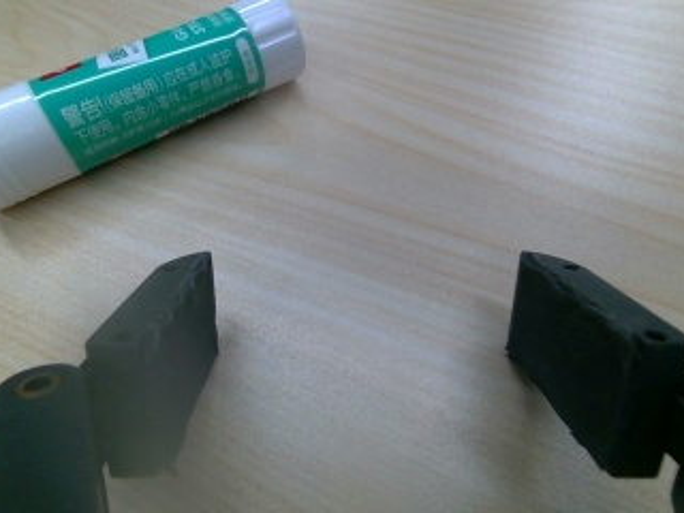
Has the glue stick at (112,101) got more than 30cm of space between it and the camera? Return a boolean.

false

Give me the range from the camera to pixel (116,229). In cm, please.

12.2

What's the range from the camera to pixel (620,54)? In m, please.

0.166

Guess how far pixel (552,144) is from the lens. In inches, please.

5.6

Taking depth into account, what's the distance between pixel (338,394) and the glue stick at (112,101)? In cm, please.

9.2

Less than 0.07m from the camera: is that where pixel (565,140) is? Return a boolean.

false

